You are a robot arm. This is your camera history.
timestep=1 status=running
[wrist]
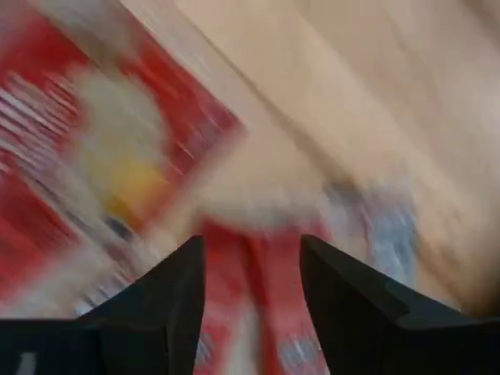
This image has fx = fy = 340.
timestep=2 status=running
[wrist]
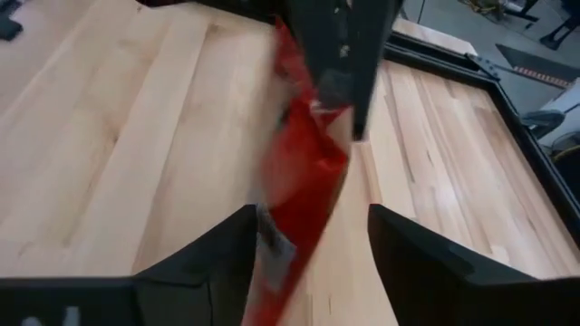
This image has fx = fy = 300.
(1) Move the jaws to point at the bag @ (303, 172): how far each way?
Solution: left 7 mm, then up 26 mm
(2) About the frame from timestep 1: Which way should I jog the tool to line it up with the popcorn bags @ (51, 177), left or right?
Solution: left
